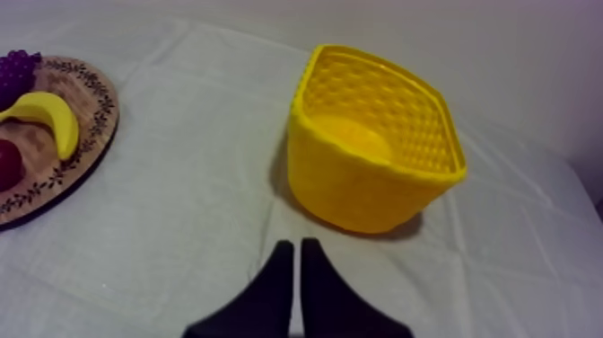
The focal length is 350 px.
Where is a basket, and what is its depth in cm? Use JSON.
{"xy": [371, 143], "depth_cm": 47.9}
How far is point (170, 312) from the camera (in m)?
0.239
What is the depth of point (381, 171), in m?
0.282
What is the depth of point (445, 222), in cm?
40.9
